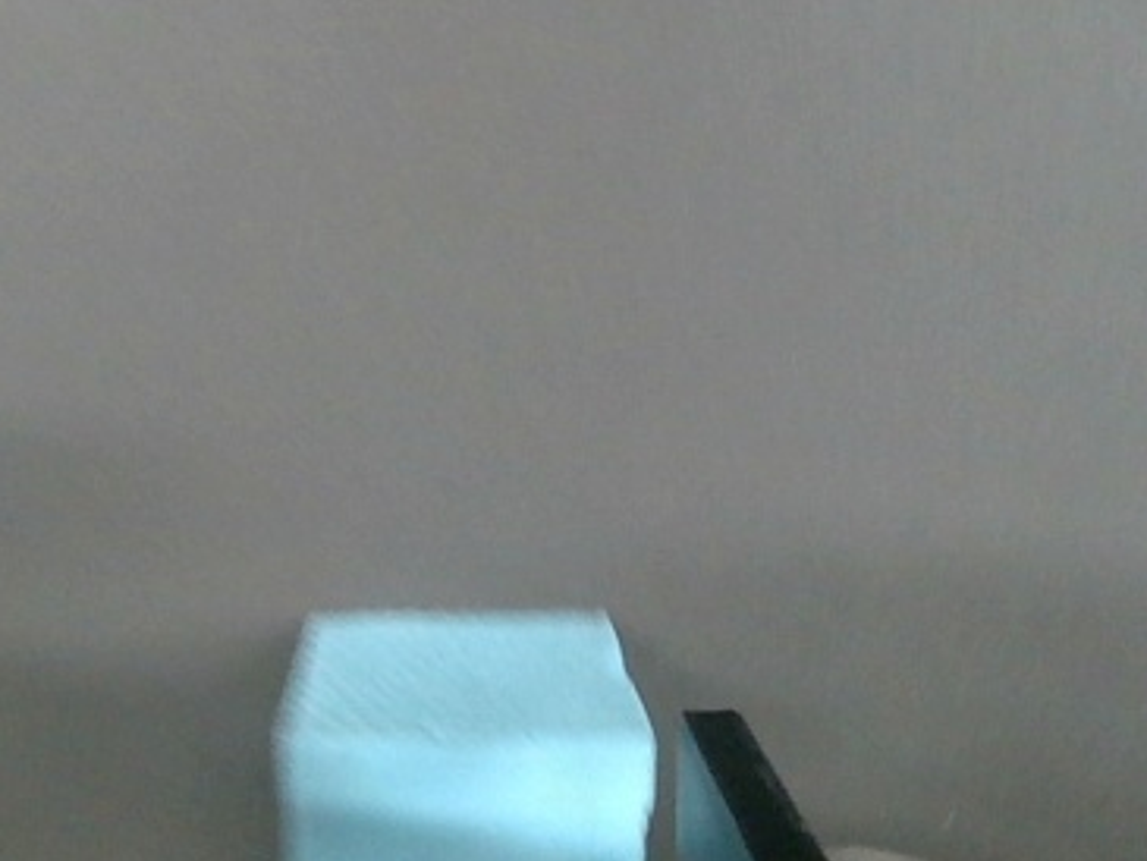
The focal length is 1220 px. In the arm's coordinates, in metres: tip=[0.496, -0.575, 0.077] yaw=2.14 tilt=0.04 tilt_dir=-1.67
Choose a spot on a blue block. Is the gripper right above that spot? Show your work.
Blue block: pixel (441, 840)
Where the gripper would land: (358, 666)
Gap right in the picture: about 0.015 m
Gap up in the picture: about -0.021 m
Picture right, in the arm's axes = (cos(yaw), sin(yaw)) = (cos(2.14), sin(2.14)) = (-0.539, 0.842)
Picture up, in the arm's axes = (-sin(yaw), cos(yaw)) = (-0.842, -0.539)
Move = gap right * picture right + gap up * picture up = 0.015 * (-0.539, 0.842) + (-0.021) * (-0.842, -0.539) = (0.010, 0.024) m
Target = tip + move = (0.496, -0.575) + (0.010, 0.024) = (0.506, -0.551) m
Length of the move = sqrt(0.010^2 + 0.024^2) = 0.026 m
Lined up (within 0.02 m)? 0.026 >= 0.02, so no
